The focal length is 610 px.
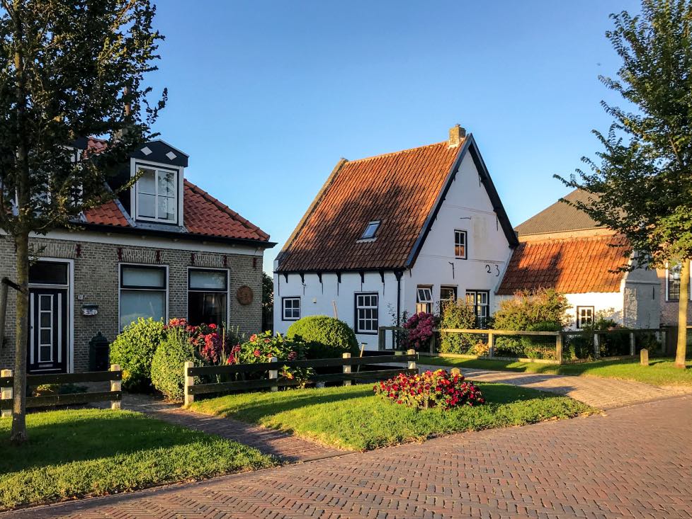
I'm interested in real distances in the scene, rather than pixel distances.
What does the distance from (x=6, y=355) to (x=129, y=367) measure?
2965mm

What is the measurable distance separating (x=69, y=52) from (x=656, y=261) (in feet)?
54.9

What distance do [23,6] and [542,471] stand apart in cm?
879

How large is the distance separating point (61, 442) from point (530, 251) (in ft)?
77.2

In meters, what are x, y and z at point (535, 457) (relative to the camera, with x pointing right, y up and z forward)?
(2.52, -2.64, 8.12)

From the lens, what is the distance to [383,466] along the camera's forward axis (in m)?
7.66

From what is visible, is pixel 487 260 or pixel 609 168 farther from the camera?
pixel 487 260

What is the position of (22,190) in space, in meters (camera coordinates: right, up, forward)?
(-4.23, 0.90, 8.07)

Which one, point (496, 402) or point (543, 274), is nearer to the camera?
point (496, 402)

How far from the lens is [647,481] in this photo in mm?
7024

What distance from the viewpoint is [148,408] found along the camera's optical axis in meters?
11.4

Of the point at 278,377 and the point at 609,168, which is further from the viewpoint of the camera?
the point at 609,168

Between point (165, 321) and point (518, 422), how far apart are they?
10259 mm

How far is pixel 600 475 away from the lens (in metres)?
7.28

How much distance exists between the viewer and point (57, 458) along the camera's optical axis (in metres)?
7.36

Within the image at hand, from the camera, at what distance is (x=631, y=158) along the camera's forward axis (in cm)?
1760

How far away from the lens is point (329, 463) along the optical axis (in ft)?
26.0

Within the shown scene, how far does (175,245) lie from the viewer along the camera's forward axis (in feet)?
56.3

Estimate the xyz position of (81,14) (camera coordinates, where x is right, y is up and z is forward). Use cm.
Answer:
(-352, 326, 819)

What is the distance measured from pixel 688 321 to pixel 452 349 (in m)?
23.9

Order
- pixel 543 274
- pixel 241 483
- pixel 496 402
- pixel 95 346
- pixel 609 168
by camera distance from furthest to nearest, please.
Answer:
pixel 543 274, pixel 609 168, pixel 95 346, pixel 496 402, pixel 241 483

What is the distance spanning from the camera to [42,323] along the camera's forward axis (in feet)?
48.6

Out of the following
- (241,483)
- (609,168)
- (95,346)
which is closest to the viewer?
(241,483)
